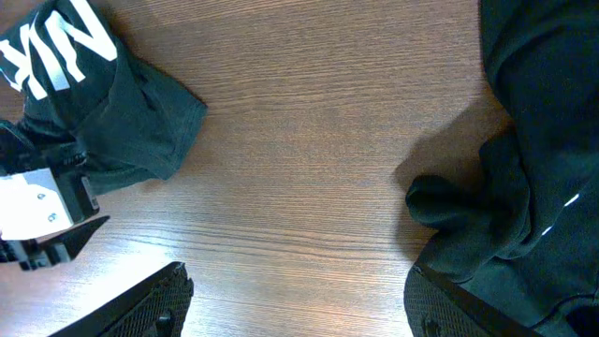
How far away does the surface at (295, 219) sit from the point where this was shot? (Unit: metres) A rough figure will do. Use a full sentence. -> The camera is separated from the surface at (295, 219) by 0.35 m.
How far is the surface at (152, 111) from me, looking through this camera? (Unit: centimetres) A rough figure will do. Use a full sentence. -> Looking through the camera, the surface at (152, 111) is about 34 cm away.
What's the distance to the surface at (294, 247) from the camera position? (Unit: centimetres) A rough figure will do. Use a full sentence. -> Relative to the camera, the surface at (294, 247) sits at a depth of 35 cm.
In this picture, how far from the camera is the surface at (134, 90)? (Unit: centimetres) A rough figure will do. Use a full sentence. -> The surface at (134, 90) is at a depth of 33 cm.
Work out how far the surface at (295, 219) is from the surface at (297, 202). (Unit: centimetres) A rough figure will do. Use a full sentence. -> The Euclidean distance from the surface at (295, 219) to the surface at (297, 202) measures 2 cm.
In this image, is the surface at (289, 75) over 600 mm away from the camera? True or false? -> False.
